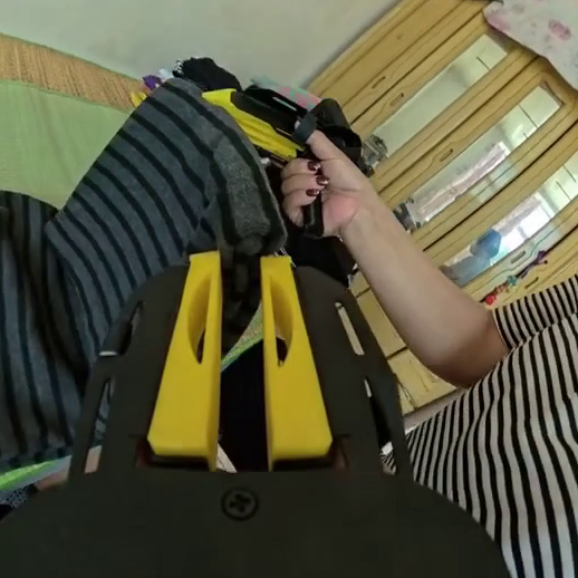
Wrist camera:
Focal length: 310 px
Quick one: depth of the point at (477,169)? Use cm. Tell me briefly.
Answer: I'd estimate 171 cm.
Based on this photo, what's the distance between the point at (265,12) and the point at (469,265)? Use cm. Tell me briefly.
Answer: Approximately 187 cm.
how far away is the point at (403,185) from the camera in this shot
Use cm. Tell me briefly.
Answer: 189 cm.
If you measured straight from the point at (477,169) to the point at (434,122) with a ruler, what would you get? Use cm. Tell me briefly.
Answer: Just about 39 cm.
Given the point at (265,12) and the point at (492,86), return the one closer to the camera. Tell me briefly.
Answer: Looks like the point at (265,12).
